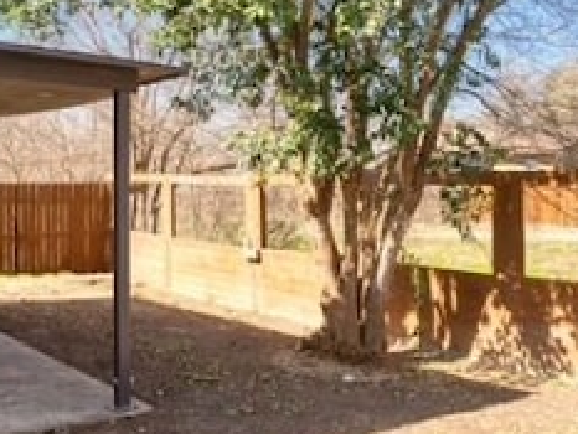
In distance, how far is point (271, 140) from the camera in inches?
269

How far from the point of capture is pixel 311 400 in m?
6.47

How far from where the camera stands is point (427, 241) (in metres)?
7.97

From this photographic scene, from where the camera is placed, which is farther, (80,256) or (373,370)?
(80,256)

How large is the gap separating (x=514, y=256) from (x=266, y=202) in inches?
144

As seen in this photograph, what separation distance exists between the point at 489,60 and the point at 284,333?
3675 millimetres

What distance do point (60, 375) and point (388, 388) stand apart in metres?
2.58

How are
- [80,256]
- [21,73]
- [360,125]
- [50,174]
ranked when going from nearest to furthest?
[21,73]
[360,125]
[80,256]
[50,174]

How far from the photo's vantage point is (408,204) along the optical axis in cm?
733

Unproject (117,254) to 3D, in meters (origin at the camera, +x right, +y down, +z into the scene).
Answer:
(-1.17, 0.25, 6.17)

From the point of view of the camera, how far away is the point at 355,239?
767 cm

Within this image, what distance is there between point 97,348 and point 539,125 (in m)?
4.55

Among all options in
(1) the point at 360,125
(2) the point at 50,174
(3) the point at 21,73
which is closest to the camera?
(3) the point at 21,73

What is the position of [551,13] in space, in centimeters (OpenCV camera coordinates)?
(233, -180, 757)

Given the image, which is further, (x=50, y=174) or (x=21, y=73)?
(x=50, y=174)

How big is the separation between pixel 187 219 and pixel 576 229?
6430 mm

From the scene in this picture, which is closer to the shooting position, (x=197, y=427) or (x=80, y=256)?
(x=197, y=427)

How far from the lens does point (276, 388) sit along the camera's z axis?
684 cm

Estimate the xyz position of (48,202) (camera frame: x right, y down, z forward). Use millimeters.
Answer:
(-3724, -252, 13930)

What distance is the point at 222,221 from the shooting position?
11341mm

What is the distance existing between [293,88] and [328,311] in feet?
7.11

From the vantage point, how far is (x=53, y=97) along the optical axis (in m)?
7.16

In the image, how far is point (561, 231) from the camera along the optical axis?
6947 millimetres
